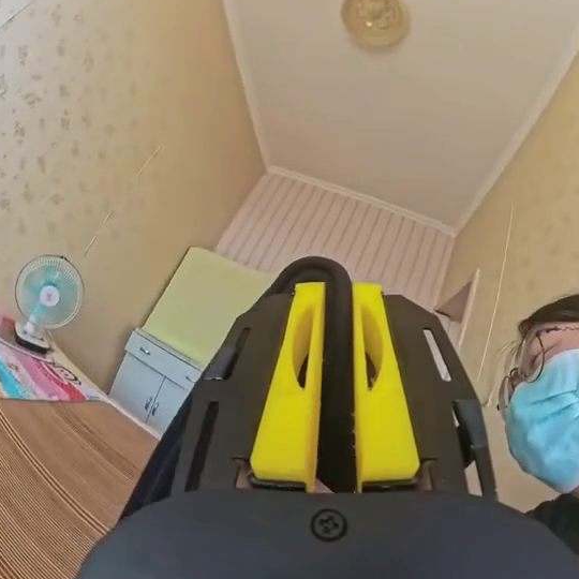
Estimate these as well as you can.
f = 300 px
nearer the camera? the spot at pixel 105,149 or the spot at pixel 171,350
spot at pixel 105,149

Depth reading at the spot at pixel 422,251 in m?
3.66

How far is the spot at pixel 161,415 from me, looking through this camera in m?
2.67

Of the spot at pixel 428,264 and the spot at pixel 117,358, which sits deeper in the scene?
spot at pixel 428,264

The spot at pixel 168,214 — depth in m?
3.05

